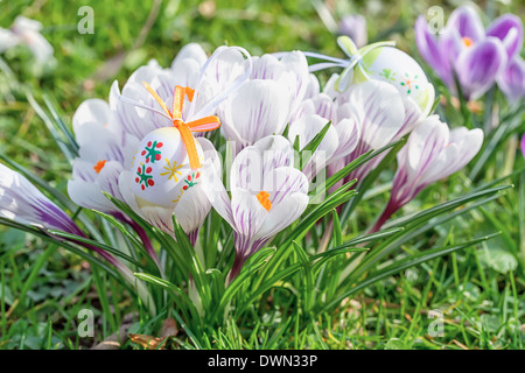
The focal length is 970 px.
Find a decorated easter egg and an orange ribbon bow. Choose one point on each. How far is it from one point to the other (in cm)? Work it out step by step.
Decorated easter egg: pixel (162, 169), depth ≈ 44.1 cm
Orange ribbon bow: pixel (183, 125), depth ≈ 44.9 cm
Gap across the image ≈ 2.3 cm
Depth gap = 44.9 − 44.1 = 0.8 cm
Straight-line distance = √(gap across the image² + depth gap²) = √(2.3² + 0.8²) = 2.4 cm
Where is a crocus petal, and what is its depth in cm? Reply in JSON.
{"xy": [285, 201], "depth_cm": 43.8}
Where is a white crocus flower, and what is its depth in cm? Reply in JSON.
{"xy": [259, 196], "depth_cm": 43.9}
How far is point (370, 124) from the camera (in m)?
0.483
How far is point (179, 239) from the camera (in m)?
0.453
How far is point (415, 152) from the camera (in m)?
0.494
